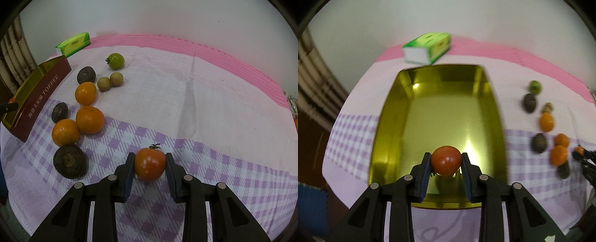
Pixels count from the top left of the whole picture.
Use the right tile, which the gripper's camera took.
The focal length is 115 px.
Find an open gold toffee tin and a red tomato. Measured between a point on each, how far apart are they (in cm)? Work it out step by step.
Open gold toffee tin: at (440, 115), depth ≈ 20.4 cm
Red tomato: at (446, 160), depth ≈ 10.1 cm
Offset in the image plane ≈ 5.1 cm
Depth offset = 20.4 - 10.1 = 10.3 cm
Distance = √(offset in the image plane² + depth offset²) = √(5.1² + 10.3²) = 11.5 cm
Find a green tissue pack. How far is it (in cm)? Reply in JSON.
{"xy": [428, 47], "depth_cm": 24.0}
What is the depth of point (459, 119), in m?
0.199
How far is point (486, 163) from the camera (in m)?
0.161
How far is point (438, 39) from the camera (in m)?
0.262
